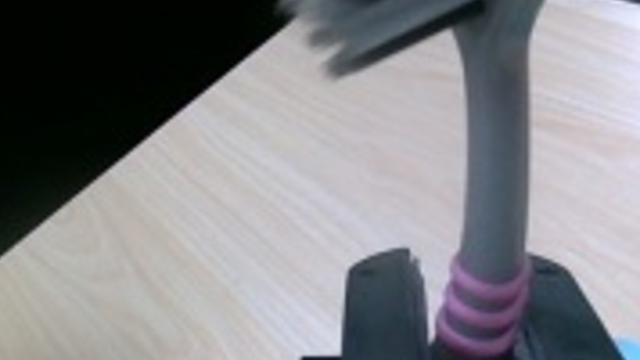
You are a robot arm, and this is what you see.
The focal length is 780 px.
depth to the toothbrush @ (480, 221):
80 millimetres
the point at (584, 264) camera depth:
375 millimetres
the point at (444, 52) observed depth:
544 millimetres
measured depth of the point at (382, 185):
475 millimetres
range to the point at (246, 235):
494 millimetres
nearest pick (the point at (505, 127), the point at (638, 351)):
the point at (505, 127)
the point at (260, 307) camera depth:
444 millimetres
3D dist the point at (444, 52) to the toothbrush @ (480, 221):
478 millimetres
